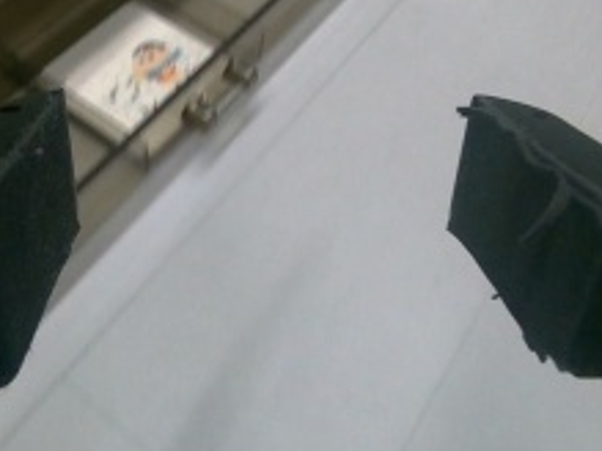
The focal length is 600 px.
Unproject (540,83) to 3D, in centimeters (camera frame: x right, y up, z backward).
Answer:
(9.8, 5.9, -25.9)

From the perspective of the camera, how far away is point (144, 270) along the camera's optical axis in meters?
0.195

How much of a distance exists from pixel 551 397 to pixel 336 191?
0.093 m

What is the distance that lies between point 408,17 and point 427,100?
0.048 m

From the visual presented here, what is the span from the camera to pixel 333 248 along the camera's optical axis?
208 millimetres

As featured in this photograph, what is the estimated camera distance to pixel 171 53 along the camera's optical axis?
0.242 meters

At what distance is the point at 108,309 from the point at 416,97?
5.75 inches

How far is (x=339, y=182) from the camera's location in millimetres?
221

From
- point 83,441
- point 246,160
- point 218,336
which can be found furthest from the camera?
point 246,160

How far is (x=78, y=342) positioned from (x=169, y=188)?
0.062 metres

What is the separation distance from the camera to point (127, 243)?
7.84 inches

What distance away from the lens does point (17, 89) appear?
22.2cm

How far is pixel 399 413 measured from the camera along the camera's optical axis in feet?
0.603

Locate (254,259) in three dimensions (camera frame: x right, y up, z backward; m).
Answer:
(-0.016, -0.011, -0.202)

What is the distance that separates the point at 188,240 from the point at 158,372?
0.046 metres

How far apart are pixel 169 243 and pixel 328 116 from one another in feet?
0.268

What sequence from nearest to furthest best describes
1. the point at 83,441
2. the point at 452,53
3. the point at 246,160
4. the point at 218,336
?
1. the point at 83,441
2. the point at 218,336
3. the point at 246,160
4. the point at 452,53

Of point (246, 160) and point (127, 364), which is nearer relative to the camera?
point (127, 364)

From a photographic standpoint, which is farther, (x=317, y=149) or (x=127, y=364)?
(x=317, y=149)

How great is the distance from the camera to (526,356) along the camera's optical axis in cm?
19.9

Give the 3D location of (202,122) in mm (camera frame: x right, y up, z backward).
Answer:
(-35, 36, -207)

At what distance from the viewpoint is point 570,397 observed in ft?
0.639

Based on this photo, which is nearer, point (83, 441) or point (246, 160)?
point (83, 441)
